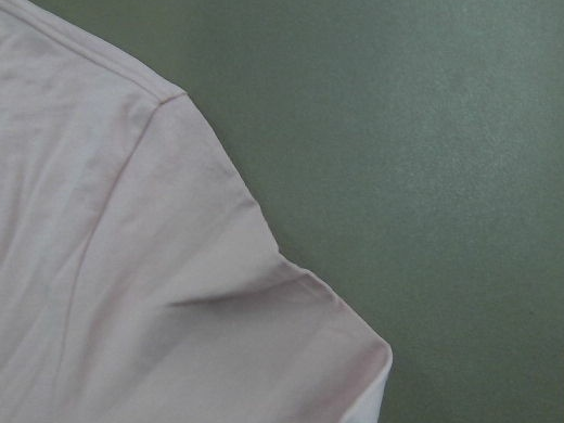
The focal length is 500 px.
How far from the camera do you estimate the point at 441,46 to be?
0.221m

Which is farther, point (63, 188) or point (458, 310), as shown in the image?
point (63, 188)

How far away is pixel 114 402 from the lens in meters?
0.198

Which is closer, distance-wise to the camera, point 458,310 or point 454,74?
point 458,310

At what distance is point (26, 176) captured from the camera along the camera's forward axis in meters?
0.229

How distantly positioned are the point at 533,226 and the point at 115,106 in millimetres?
187

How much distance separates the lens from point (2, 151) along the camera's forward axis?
23.3cm

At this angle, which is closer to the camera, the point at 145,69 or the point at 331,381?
the point at 331,381

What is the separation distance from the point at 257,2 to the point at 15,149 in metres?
0.131

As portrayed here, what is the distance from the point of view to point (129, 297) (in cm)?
20.9

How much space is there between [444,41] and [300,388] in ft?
0.525

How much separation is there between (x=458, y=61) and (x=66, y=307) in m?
0.197

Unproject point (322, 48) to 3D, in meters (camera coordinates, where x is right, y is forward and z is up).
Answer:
(0.019, 0.228, 0.074)

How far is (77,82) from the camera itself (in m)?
0.238

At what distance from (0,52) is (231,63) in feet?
0.378

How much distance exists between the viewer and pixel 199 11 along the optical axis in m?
0.241

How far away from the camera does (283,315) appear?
19.9cm

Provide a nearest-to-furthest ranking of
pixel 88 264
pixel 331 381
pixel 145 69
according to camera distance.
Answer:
pixel 331 381 → pixel 88 264 → pixel 145 69

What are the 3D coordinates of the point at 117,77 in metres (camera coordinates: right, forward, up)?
(-0.076, 0.235, 0.062)

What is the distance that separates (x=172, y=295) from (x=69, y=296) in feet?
0.145

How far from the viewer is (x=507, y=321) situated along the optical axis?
0.188 meters

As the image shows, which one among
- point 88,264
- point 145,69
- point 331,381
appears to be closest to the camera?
point 331,381

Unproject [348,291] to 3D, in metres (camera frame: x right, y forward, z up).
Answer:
(0.027, 0.199, -0.032)
